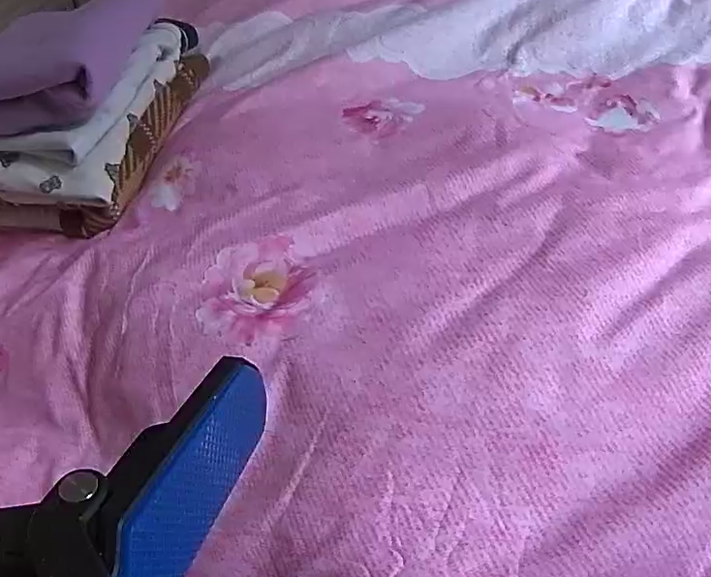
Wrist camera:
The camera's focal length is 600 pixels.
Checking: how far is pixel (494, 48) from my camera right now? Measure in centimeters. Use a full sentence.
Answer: From the lens, pixel (494, 48) is about 52.4 centimetres away.
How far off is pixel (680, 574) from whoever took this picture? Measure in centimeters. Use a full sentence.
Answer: The distance between the lens and pixel (680, 574) is 22.9 centimetres.
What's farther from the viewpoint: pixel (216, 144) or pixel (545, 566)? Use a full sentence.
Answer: From the camera's viewpoint, the farther of pixel (216, 144) and pixel (545, 566) is pixel (216, 144).
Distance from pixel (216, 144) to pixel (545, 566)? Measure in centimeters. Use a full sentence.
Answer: The real-world distance between pixel (545, 566) and pixel (216, 144) is approximately 40.3 centimetres.
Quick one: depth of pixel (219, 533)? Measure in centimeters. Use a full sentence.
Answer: The distance from the camera to pixel (219, 533) comes out to 28.8 centimetres.
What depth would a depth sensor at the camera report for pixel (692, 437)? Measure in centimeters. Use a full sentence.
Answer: Relative to the camera, pixel (692, 437) sits at a depth of 25.7 centimetres.
